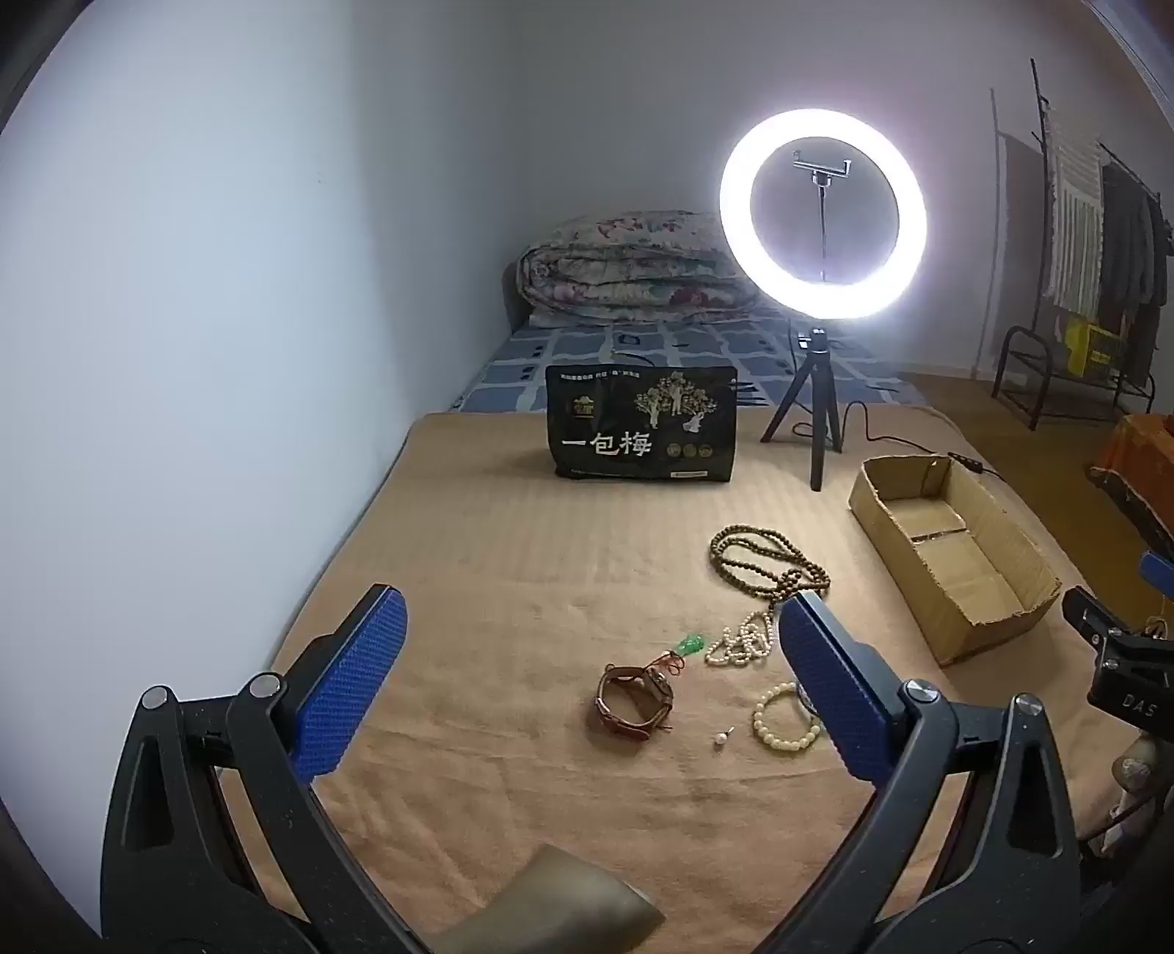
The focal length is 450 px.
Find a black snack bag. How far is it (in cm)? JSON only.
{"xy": [640, 423], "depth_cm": 55.5}
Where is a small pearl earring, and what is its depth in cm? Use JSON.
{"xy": [723, 738], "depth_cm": 28.1}
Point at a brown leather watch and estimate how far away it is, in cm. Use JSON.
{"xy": [633, 701], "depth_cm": 32.2}
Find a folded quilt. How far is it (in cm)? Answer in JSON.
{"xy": [632, 265], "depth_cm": 118.5}
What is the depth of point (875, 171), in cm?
36.1
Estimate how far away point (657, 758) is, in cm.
27.8
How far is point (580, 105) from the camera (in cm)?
121.1
